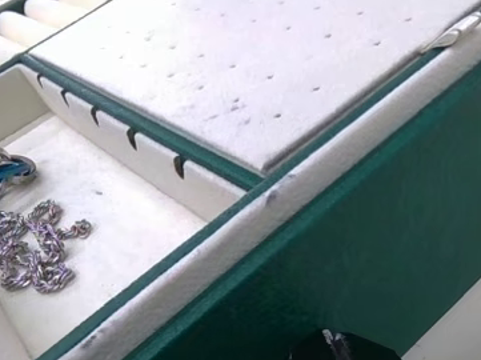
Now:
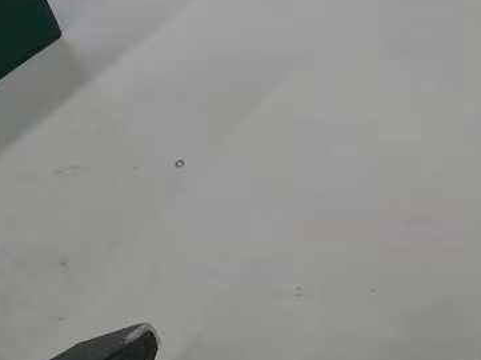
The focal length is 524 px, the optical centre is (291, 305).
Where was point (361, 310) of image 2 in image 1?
out of view
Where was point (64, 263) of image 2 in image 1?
out of view
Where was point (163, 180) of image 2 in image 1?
out of view
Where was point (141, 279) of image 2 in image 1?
out of view
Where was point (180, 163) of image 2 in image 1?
out of view
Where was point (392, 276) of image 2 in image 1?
out of view
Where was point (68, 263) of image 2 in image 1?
out of view
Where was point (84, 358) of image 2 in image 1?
on the gripper
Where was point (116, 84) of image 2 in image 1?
out of view
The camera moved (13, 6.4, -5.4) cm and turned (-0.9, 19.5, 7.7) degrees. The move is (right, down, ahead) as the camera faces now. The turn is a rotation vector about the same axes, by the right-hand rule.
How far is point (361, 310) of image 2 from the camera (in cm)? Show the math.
In image 1: out of view, so can't triangulate
Depth by eye ≈ 12.5 cm
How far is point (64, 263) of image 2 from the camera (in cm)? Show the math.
In image 1: out of view, so can't triangulate
Depth by eye ≈ 14.6 cm
